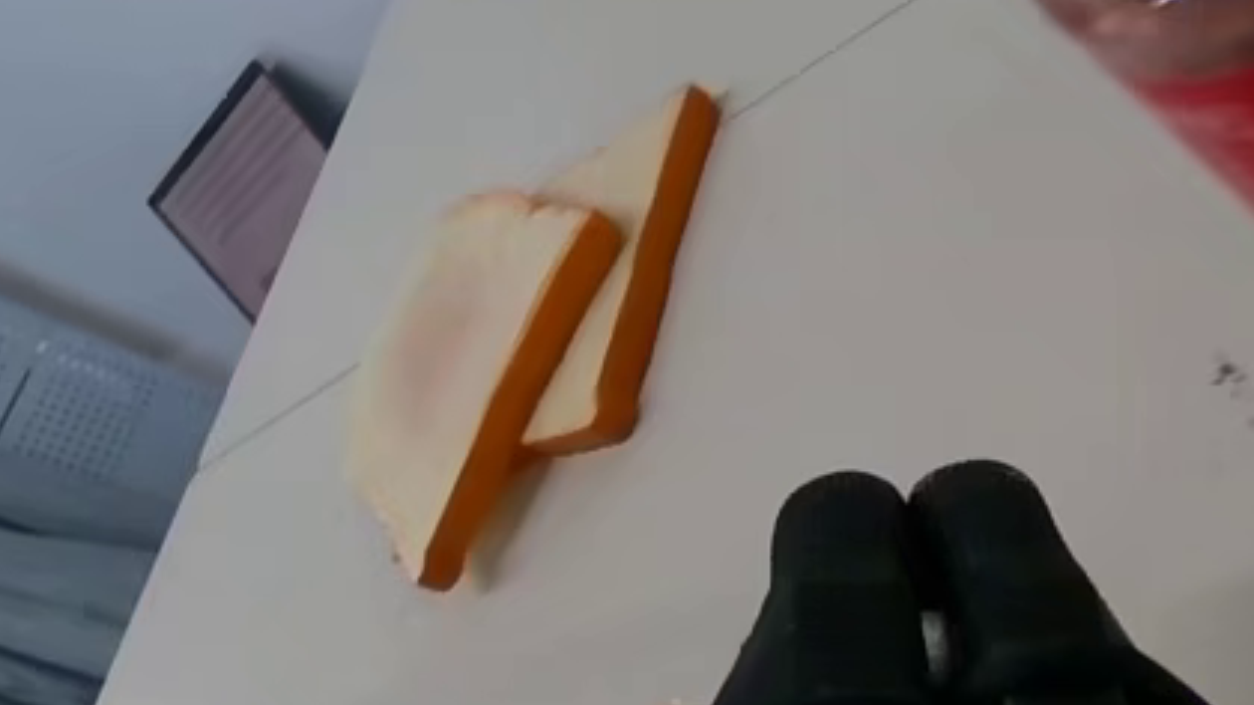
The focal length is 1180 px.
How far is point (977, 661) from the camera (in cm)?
7.1
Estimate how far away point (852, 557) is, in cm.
8.3
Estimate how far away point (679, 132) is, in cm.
32.7
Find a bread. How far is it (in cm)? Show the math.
Position in the image: (473, 345)
Opposite edges: (385, 524), (542, 202)
Size in the image = sqrt((542 - 385)^2 + (524 - 202)^2) = 358 px
Actual size: about 10.4 cm
Distance from the camera = focal length * actual size / size in the image = 1180 * 10.4 / 358 = 34.3 cm
